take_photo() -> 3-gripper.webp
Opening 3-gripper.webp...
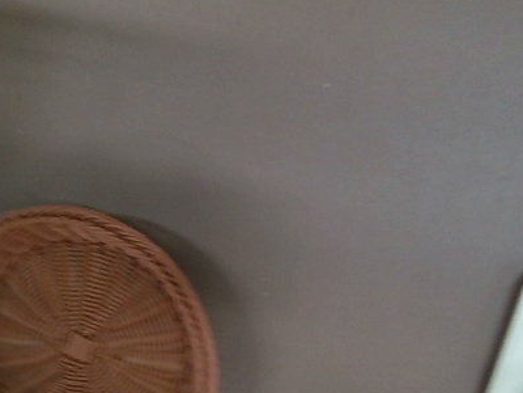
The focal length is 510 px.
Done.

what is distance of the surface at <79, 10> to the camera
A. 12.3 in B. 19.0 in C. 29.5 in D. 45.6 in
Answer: B
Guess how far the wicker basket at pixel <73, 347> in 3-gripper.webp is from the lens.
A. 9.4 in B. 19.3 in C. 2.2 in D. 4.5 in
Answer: B
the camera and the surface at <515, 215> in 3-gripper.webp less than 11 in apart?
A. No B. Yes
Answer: A
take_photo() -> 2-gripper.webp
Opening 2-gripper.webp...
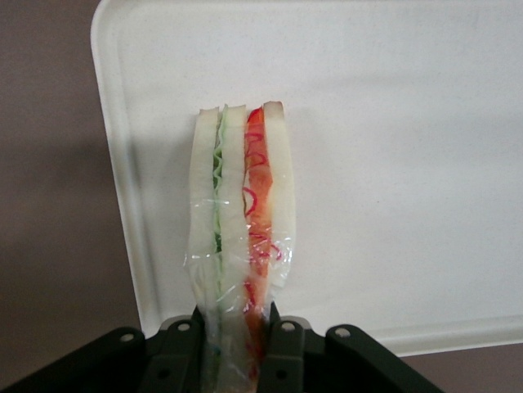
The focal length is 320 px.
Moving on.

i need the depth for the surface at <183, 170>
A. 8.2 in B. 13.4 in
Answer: A
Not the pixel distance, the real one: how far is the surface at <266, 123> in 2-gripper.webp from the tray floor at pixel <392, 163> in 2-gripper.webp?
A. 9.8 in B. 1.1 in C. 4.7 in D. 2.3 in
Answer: C
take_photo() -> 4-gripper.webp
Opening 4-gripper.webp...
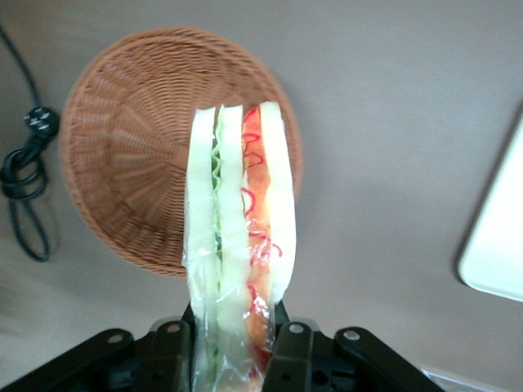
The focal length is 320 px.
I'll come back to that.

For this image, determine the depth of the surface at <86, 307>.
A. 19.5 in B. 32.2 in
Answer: A
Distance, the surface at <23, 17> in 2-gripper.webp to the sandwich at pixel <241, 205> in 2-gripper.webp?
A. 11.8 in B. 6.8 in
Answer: B
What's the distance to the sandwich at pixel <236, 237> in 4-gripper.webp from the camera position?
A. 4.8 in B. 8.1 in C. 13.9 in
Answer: A
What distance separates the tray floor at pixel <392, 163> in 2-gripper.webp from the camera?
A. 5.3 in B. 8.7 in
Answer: B
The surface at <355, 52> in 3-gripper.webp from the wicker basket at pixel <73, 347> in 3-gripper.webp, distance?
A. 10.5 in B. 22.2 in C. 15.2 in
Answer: C
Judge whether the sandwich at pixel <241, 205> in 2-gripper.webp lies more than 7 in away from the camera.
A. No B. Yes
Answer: A
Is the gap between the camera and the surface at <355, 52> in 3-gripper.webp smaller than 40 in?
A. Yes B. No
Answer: A
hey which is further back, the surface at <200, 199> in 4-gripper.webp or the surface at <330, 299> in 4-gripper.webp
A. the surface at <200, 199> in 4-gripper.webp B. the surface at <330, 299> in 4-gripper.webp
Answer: B
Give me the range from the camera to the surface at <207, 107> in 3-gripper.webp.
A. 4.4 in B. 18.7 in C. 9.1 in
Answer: B
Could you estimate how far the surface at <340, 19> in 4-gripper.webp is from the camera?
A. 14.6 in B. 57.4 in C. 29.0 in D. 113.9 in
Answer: A
